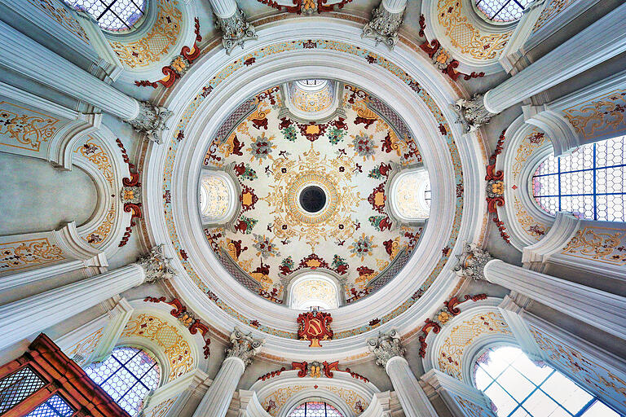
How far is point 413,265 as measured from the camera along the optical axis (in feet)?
36.6

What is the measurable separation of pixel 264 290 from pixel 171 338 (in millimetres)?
4346

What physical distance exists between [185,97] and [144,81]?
116 cm

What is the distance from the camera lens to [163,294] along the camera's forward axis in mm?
9305

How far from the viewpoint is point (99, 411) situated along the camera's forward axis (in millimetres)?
5582

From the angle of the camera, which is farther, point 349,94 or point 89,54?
point 349,94

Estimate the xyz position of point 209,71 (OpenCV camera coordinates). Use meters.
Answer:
(-3.16, -4.20, 8.84)

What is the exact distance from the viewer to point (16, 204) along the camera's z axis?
6297 mm

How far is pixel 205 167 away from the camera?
12445 millimetres

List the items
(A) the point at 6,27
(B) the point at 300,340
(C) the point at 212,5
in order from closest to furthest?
1. (A) the point at 6,27
2. (C) the point at 212,5
3. (B) the point at 300,340

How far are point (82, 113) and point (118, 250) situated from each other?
147 inches

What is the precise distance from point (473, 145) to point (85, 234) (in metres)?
11.1

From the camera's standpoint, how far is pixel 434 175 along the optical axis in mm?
10438

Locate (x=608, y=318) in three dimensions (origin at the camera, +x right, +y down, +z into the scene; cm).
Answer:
(517, 193, 505)

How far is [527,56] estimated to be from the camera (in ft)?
21.8

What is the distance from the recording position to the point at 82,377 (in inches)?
225

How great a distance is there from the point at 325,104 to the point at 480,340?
10863 mm

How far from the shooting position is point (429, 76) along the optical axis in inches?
341

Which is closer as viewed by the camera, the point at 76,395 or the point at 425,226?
the point at 76,395

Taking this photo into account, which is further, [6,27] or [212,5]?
[212,5]

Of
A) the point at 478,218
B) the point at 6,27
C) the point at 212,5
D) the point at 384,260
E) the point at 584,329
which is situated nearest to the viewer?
the point at 6,27

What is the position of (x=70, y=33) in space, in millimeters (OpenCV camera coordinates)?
(-5069, -3655, 6039)

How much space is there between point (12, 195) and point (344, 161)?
11.6 m
